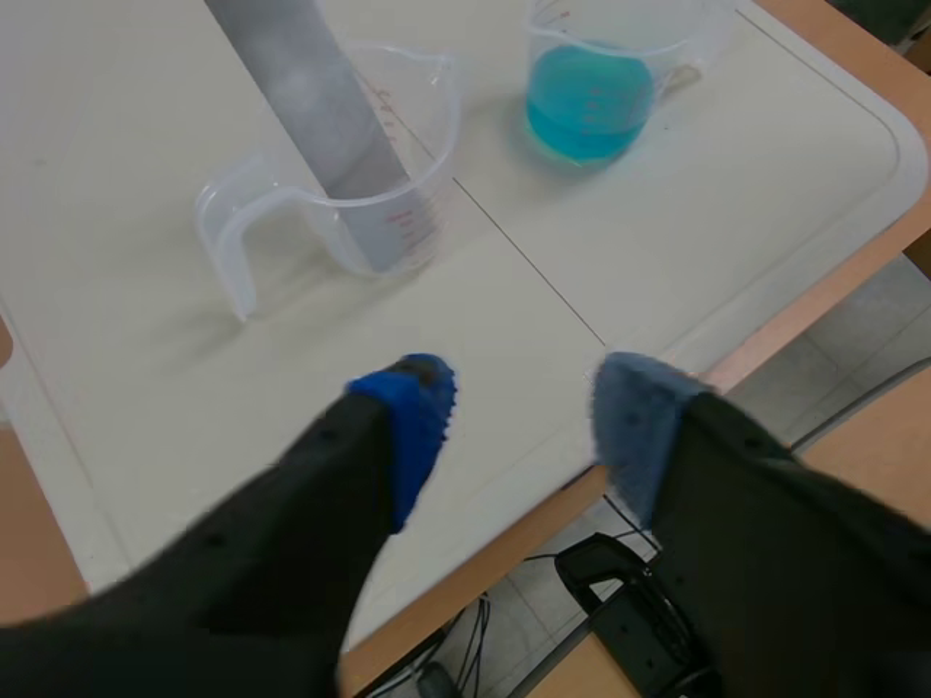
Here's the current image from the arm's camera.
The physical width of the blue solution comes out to 71 millimeters.
